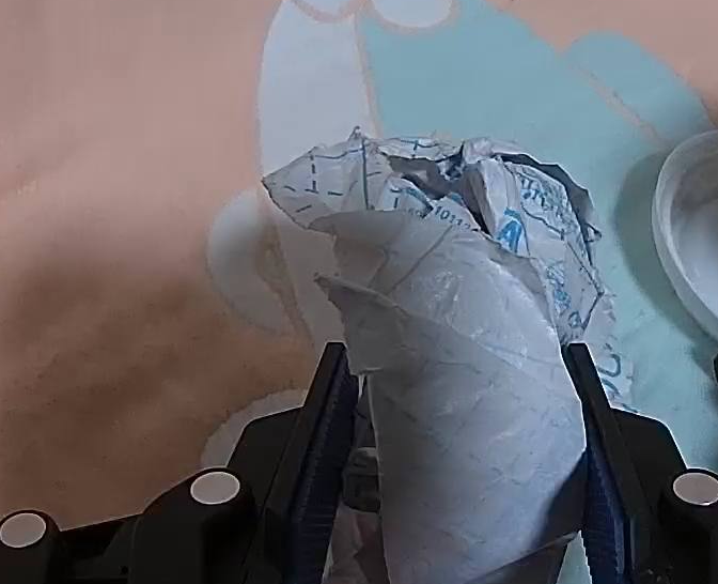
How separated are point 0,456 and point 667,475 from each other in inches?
5.73

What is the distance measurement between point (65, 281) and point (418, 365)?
0.123 meters

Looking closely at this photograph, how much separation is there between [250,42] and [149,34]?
1.63 inches

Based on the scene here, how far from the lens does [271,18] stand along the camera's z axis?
0.766ft

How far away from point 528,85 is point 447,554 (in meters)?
0.192

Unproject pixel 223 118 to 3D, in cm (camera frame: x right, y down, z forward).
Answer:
(-4.6, -5.6, 21.2)

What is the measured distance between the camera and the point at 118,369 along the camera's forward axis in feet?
0.529

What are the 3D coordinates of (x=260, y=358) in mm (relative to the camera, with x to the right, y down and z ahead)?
(-25, 17, 168)

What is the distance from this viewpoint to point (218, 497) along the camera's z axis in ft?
0.264

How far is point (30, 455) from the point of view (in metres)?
0.145

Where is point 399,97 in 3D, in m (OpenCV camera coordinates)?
(0.014, -0.069, 0.227)

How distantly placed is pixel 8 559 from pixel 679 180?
19.7 cm

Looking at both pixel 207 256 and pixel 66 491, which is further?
pixel 207 256

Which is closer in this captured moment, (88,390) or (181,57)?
(88,390)

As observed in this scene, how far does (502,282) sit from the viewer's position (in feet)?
0.292

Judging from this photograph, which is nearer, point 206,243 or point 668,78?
point 206,243

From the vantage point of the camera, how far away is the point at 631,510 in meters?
0.075

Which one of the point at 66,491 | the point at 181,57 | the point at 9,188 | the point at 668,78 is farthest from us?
the point at 668,78

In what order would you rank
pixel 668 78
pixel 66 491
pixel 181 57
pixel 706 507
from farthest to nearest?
pixel 668 78
pixel 181 57
pixel 66 491
pixel 706 507

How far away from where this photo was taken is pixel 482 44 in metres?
0.247

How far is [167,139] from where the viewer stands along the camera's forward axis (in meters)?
0.202

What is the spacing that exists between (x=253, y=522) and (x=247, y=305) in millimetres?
100

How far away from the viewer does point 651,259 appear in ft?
0.622
